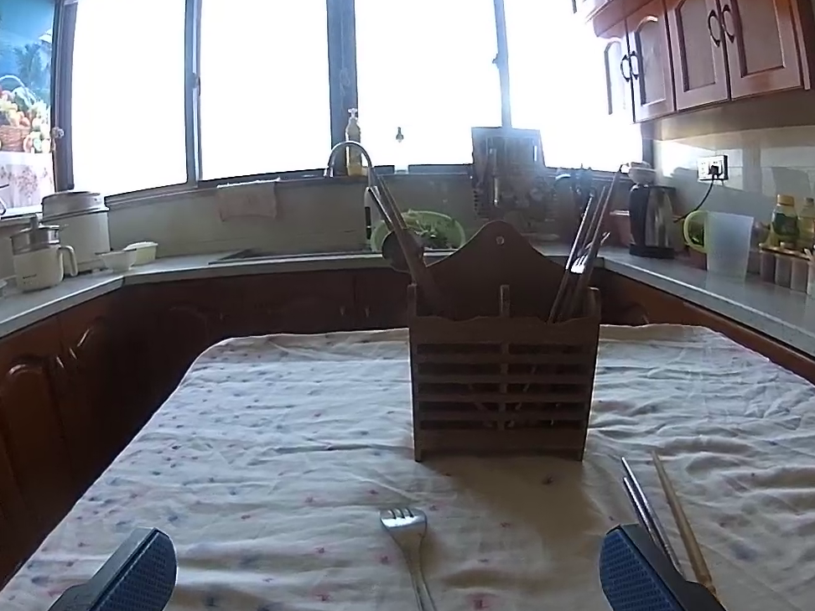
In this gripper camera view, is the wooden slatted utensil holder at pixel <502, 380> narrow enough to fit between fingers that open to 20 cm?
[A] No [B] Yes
[B] Yes
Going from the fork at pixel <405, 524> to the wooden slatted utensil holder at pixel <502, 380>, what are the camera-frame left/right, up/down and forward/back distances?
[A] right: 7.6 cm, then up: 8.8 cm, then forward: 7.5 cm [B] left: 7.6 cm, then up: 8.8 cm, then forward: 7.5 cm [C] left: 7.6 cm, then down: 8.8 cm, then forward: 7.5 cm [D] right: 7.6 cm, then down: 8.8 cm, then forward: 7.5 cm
[A] right: 7.6 cm, then up: 8.8 cm, then forward: 7.5 cm
